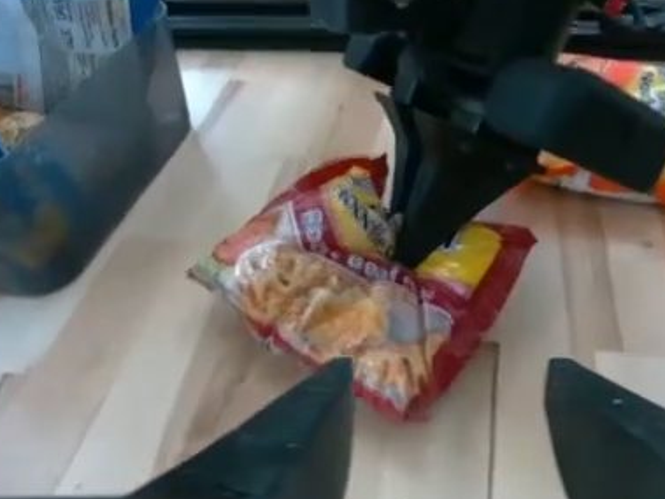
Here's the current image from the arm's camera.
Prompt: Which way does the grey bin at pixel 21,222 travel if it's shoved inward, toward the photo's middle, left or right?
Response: right

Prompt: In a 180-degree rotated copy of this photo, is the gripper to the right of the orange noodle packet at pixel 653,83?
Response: yes

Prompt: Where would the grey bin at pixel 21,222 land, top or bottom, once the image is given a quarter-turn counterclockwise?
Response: bottom

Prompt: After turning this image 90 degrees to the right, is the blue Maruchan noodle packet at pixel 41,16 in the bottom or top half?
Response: top

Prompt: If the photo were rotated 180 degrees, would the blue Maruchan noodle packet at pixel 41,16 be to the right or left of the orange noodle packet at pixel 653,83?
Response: right

